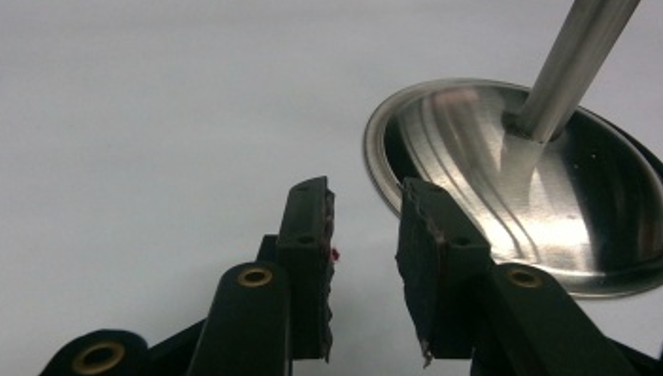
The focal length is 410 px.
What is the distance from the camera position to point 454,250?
7.5 centimetres

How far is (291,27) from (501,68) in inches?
5.56

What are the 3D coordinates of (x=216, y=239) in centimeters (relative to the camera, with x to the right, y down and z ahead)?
(-4.2, 1.9, 14.8)

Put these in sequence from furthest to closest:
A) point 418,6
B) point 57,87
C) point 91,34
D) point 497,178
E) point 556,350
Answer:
point 418,6, point 91,34, point 57,87, point 497,178, point 556,350

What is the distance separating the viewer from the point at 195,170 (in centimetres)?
17.3

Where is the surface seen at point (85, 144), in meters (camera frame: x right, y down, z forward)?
(-0.108, -0.019, 0.179)

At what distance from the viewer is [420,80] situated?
0.246m

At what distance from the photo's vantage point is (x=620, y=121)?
0.233 m

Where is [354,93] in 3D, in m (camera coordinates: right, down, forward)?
(0.012, -0.052, 0.228)

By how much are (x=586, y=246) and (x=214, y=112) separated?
0.571 ft

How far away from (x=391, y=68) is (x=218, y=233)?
15.6 centimetres

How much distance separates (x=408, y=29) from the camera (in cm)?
29.7

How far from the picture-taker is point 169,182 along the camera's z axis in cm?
16.7

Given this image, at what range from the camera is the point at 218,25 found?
10.82 inches

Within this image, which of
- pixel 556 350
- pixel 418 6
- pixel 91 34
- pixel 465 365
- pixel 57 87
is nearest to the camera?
pixel 556 350

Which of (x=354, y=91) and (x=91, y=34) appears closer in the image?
(x=354, y=91)

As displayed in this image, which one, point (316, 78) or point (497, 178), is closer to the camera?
point (497, 178)

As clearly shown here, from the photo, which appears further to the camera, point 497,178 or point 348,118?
point 348,118

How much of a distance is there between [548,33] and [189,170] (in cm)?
28.9

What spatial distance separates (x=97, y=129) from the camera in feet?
0.615

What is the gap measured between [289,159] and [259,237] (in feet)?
0.150

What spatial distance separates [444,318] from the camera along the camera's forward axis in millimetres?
78

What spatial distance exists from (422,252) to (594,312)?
0.094 m
